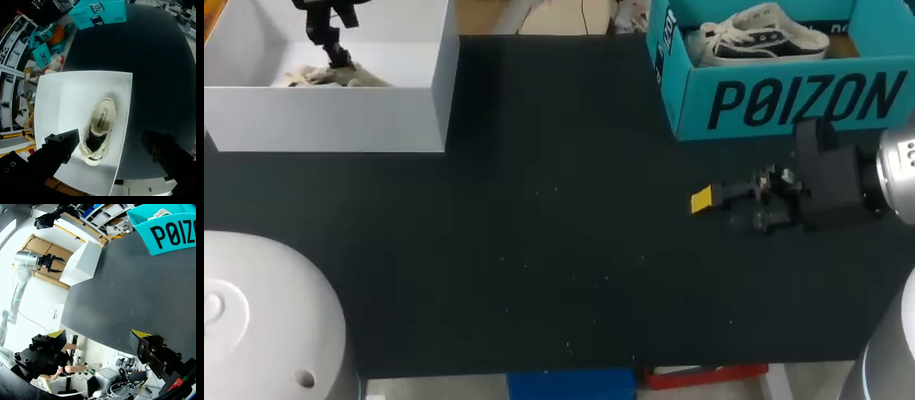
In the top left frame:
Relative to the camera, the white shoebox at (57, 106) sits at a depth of 35.9 centimeters.
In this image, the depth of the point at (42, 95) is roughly 26.6 centimeters.
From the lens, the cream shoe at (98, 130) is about 25.2 centimeters away.
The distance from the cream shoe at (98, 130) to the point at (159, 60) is 35.5 centimeters.
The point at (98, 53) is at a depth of 34.6 centimeters.
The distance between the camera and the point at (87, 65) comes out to 35.5 centimeters.
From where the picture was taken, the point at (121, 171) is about 25.7 centimeters away.
